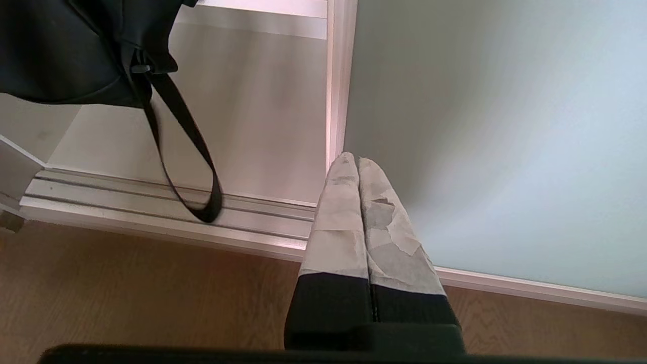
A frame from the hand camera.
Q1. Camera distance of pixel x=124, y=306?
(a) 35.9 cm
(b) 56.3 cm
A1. b

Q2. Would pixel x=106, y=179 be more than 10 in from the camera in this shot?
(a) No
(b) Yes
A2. b

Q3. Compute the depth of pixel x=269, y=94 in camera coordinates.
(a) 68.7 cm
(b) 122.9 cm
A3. a

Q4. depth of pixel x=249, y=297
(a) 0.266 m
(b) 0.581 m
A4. b

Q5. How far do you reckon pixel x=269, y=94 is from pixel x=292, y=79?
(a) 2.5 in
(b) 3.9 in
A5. a

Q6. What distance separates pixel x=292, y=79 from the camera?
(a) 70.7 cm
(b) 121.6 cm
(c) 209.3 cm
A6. a

